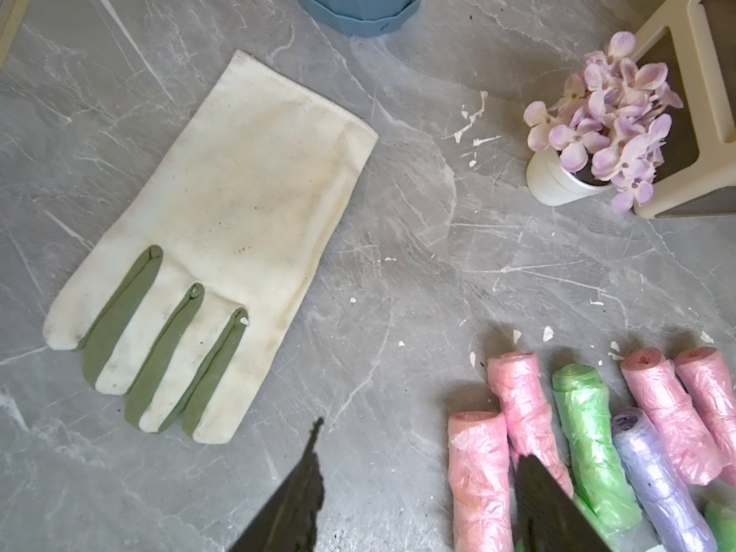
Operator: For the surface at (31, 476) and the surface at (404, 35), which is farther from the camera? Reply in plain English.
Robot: The surface at (404, 35) is the farther one.
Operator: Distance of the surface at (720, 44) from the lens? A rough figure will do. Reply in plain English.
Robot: About 226mm.
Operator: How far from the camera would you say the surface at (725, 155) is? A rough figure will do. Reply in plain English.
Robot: It's roughly 217mm from the lens.
